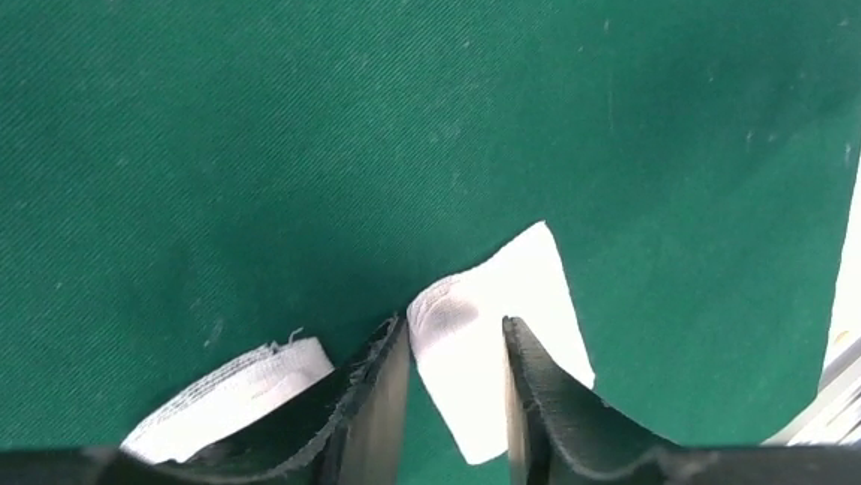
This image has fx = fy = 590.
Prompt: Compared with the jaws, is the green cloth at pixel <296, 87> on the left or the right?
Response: left

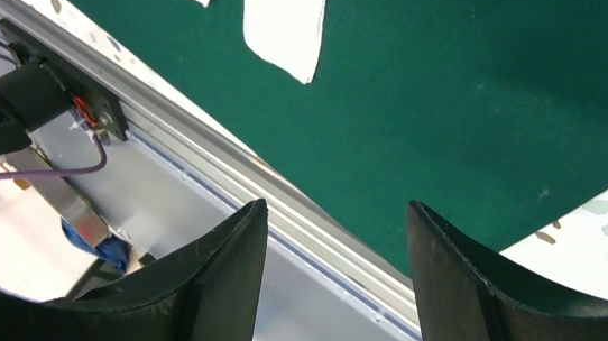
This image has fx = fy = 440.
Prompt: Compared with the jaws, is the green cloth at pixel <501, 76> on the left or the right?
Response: right

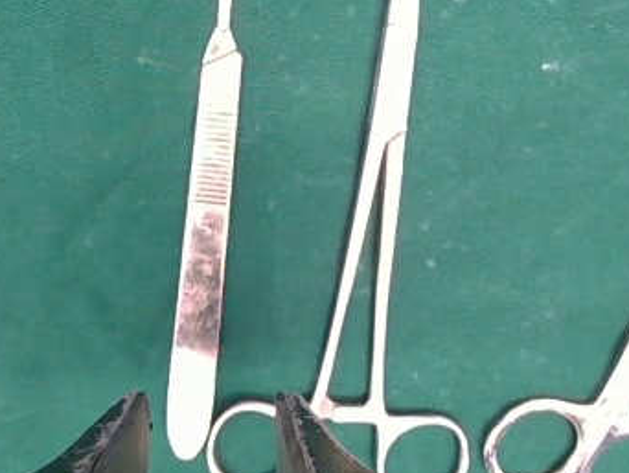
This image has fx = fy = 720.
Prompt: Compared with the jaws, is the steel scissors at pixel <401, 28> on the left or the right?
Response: right

